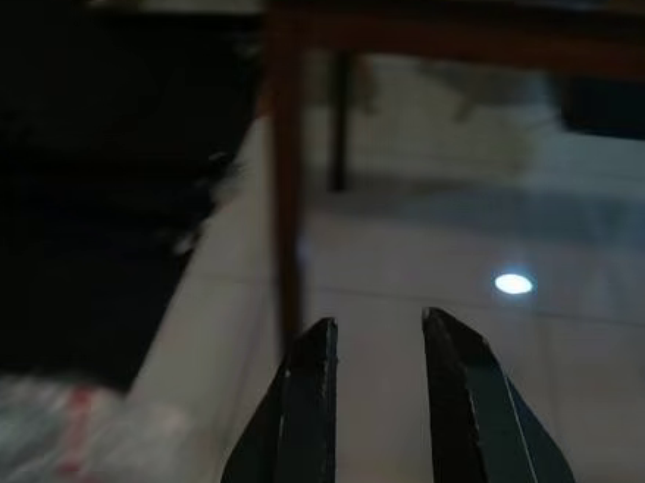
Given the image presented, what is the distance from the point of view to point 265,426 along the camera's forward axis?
0.08 m

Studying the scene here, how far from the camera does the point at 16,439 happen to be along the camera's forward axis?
0.83 meters

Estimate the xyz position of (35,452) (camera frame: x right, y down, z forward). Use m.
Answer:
(-0.398, 0.295, 0.825)

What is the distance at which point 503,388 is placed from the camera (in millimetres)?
82

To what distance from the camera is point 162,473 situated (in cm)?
84.9

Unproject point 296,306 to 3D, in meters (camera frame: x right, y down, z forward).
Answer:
(-0.038, 0.094, 0.869)

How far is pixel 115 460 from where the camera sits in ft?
2.76

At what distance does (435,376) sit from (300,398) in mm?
26

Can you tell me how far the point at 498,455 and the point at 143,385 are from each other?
100.0 cm

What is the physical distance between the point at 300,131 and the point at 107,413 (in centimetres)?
51.4

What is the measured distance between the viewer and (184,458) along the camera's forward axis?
885 mm

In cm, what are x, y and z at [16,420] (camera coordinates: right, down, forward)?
(-43.4, 25.5, 84.4)

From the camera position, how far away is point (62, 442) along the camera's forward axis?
84.2 centimetres

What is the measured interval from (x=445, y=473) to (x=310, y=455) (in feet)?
0.07

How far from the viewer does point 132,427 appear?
0.88m

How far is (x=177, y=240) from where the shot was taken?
3.947 feet
